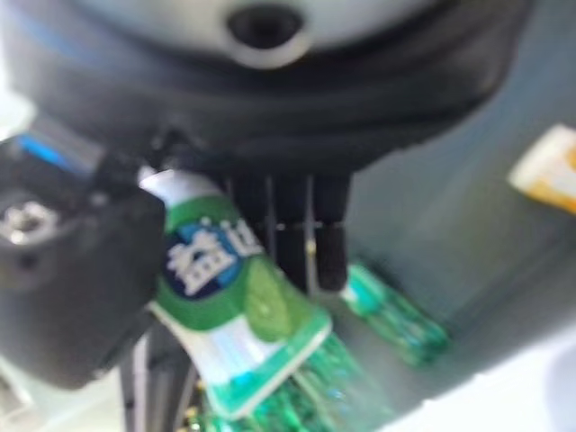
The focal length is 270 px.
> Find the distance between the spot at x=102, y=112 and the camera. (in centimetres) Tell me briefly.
The spot at x=102, y=112 lies at roughly 5.3 cm from the camera.
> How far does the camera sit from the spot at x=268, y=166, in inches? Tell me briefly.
Looking through the camera, the spot at x=268, y=166 is about 3.0 in away.
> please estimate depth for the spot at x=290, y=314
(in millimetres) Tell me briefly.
The camera is separated from the spot at x=290, y=314 by 80 mm.
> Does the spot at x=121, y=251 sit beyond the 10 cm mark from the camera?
No.
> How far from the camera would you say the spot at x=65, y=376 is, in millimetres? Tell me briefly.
Relative to the camera, the spot at x=65, y=376 sits at a depth of 65 mm.
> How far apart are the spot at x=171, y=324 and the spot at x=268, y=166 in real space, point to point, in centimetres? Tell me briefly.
distance from the spot at x=171, y=324 to the spot at x=268, y=166 is roughly 5.4 cm
